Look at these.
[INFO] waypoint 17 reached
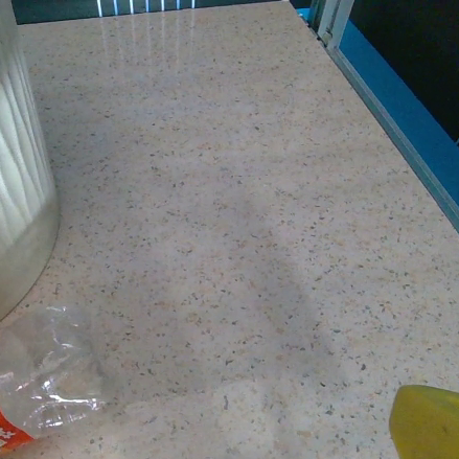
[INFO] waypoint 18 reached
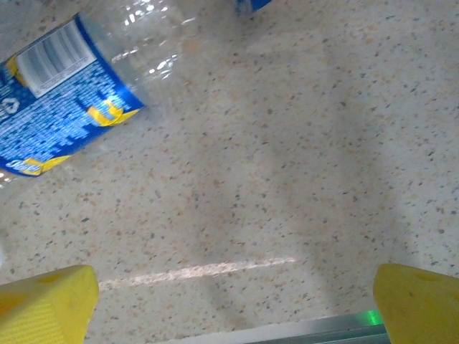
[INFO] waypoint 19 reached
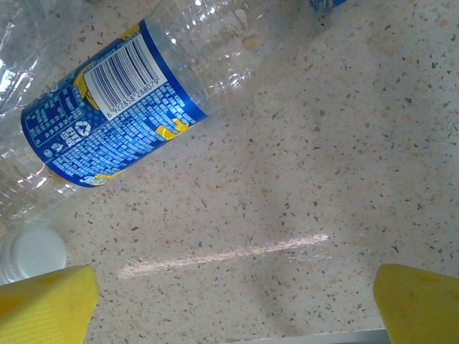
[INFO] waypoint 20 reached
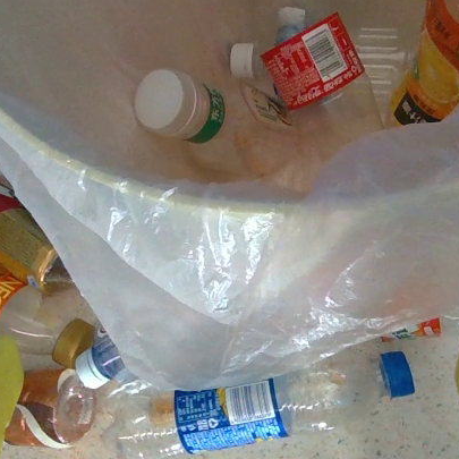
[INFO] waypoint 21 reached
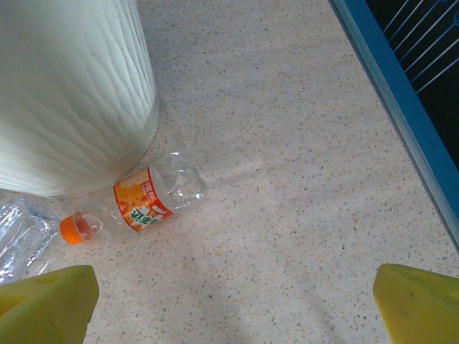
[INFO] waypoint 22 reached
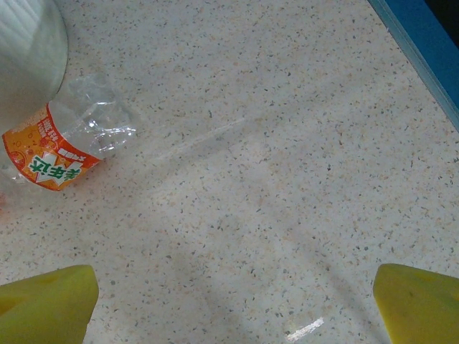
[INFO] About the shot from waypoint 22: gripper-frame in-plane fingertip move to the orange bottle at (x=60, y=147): 0.122 m to the left and 0.002 m up
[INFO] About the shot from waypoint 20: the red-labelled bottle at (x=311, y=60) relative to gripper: 0.051 m to the right, 0.020 m up and 0.236 m forward
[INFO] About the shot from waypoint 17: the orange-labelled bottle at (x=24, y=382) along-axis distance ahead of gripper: 0.070 m
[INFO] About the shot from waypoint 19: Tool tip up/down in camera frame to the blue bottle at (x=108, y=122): up
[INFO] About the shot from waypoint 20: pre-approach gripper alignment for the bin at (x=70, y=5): 0.081 m to the left and 0.058 m up
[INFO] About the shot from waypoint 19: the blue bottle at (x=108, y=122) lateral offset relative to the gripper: 0.057 m to the left
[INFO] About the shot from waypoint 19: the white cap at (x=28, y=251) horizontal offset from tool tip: 0.155 m to the left
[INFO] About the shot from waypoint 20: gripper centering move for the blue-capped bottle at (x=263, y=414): 0.021 m to the right and 0.204 m down
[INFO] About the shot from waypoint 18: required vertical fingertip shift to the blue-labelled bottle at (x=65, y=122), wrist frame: 0.035 m up
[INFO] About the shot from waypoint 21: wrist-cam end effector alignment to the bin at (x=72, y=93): 0.102 m to the left and 0.041 m up
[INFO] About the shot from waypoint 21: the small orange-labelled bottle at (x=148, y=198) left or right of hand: left
